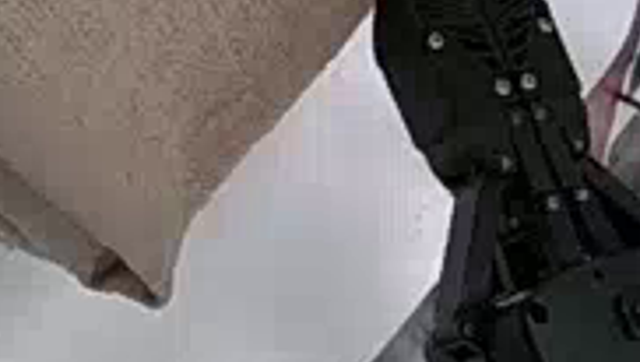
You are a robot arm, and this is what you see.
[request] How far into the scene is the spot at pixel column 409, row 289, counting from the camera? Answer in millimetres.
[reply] Approx. 659 mm
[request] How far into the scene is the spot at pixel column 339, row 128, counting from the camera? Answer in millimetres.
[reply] Approx. 384 mm
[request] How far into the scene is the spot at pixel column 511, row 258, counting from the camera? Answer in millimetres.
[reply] Approx. 235 mm
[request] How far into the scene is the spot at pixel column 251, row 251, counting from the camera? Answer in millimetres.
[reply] Approx. 384 mm
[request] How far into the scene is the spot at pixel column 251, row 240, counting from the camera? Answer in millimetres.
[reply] Approx. 377 mm
